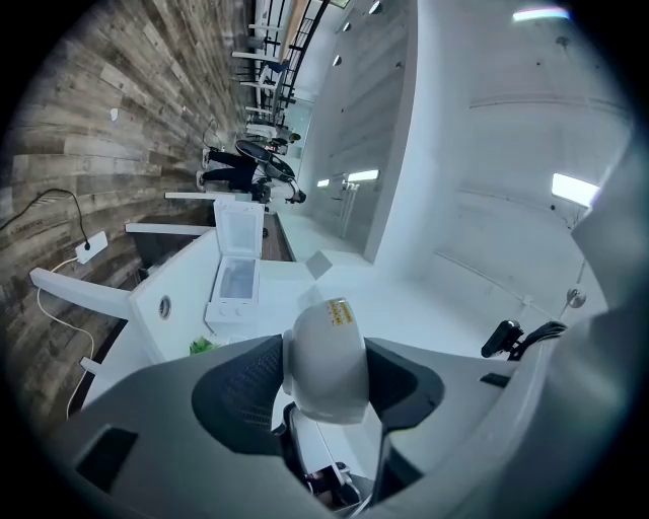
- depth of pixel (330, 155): 495 cm
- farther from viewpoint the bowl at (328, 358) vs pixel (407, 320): pixel (407, 320)
